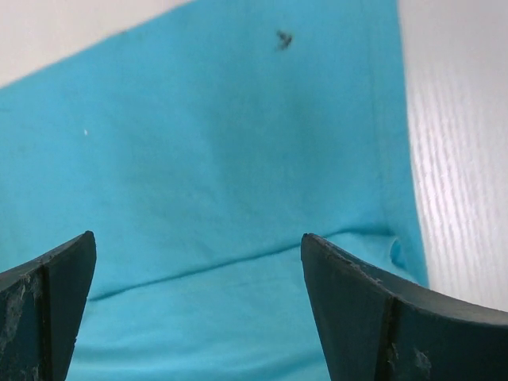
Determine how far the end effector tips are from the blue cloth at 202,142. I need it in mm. 122
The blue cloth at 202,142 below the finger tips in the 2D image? no
